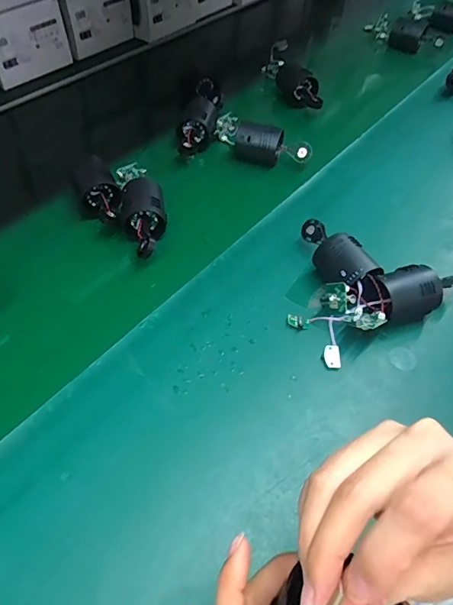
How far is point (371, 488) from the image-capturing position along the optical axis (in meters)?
0.176

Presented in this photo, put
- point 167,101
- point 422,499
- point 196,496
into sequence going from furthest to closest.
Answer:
point 167,101 → point 196,496 → point 422,499

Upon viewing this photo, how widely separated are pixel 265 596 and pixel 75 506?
8.80 inches

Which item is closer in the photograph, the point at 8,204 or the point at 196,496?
the point at 196,496

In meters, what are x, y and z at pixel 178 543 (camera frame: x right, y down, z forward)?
(-0.040, 0.199, 0.366)

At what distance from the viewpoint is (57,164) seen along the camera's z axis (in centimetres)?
95.0

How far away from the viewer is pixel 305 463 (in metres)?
0.408

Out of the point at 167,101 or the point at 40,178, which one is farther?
the point at 167,101

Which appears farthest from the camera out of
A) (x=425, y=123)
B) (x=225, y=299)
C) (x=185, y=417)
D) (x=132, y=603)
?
(x=425, y=123)

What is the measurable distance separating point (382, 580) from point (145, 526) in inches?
10.75

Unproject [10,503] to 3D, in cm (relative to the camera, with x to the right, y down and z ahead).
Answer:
(-18.4, 17.0, 37.6)

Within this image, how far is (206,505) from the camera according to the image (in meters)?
0.383

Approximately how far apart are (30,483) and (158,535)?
12.2 centimetres

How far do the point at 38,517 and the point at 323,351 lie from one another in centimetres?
31.1

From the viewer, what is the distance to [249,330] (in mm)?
495

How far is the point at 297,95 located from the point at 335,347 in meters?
0.547

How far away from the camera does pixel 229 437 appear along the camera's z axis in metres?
0.421

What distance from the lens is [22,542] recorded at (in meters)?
0.358

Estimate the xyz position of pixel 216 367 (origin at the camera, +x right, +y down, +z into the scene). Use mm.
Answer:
(-10, 68, 467)

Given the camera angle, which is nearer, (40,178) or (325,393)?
(325,393)

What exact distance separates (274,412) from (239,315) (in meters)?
0.122

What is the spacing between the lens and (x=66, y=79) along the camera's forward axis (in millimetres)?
899

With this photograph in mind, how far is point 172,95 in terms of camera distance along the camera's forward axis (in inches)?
42.45
